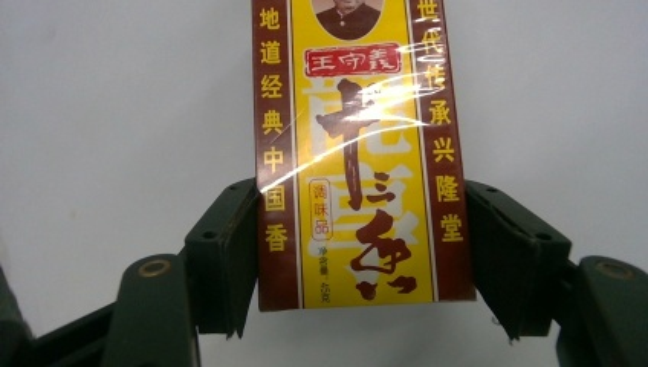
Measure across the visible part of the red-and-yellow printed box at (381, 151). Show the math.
True size ≈ 5.0 cm
Edges: (257, 155), (459, 149)
Size in pixels = sqrt((459 - 257)^2 + (155 - 149)^2) = 202 px
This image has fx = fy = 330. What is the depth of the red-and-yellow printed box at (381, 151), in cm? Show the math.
Depth = focal length * true size / size in pixels = 330 * 5.0 / 202 = 8.2 cm
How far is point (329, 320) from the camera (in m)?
0.131
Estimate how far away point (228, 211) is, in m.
0.074
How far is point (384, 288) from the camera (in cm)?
7.8
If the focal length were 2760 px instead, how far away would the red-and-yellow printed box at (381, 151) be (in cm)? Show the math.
Depth = focal length * true size / size in pixels = 2760 * 5.0 / 202 = 68.3 cm
